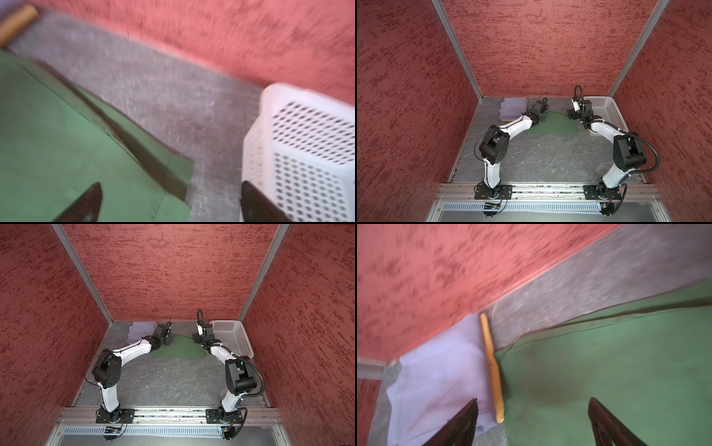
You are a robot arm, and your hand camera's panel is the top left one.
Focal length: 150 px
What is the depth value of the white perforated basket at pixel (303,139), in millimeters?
264 millimeters
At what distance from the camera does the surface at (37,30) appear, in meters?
0.297 meters
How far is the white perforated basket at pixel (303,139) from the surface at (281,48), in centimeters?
16.2 centimeters
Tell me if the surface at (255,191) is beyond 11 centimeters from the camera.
no
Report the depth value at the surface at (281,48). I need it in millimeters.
296 millimeters
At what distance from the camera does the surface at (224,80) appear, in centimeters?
34.2 centimeters
